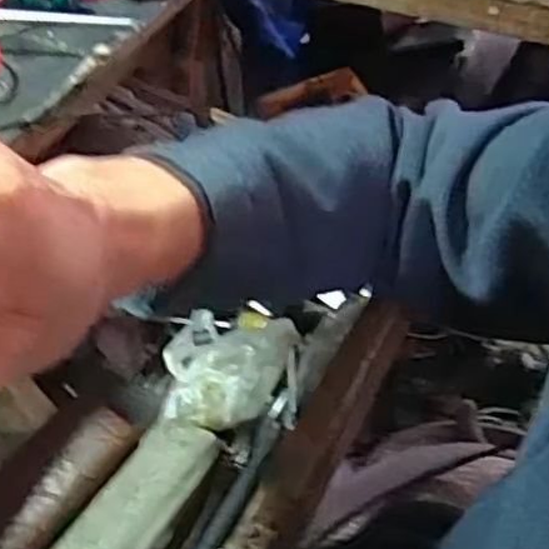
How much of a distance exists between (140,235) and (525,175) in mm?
162

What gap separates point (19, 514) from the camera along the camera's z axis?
17.67 inches

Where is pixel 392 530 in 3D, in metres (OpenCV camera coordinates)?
(0.076, 0.166, 0.527)

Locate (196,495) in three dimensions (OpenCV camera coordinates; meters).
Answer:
(-0.047, 0.129, 0.465)

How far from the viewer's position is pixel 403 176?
0.380 meters

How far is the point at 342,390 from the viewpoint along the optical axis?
0.445 meters

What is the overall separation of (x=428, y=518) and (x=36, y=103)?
0.366 meters

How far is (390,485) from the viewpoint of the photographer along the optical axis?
26.27 inches

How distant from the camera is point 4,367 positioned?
0.701 ft

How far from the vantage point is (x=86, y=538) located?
445 mm

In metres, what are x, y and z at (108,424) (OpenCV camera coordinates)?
(-0.103, 0.091, 0.478)

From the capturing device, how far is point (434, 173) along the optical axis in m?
0.360

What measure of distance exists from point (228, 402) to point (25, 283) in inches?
12.10

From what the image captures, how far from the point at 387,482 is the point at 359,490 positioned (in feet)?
0.082

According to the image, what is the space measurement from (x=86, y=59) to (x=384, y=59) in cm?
58.7

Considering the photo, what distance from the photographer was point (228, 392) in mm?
504

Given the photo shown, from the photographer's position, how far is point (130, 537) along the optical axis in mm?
439
